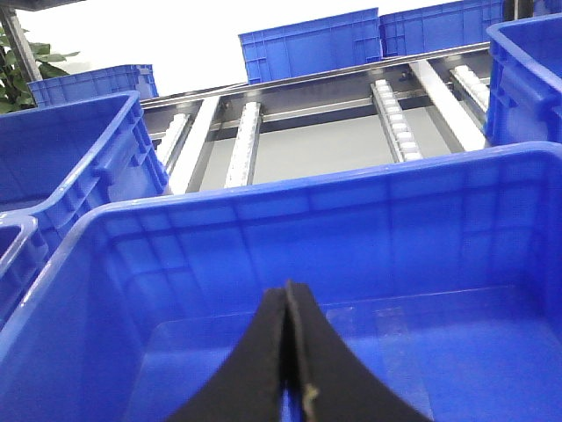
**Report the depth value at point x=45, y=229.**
About 0.43 m

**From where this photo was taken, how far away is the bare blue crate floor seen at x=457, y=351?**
About 0.40 m

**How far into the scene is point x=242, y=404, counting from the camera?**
About 0.07 m

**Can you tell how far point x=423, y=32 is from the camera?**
About 1.61 m

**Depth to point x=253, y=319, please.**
About 0.09 m

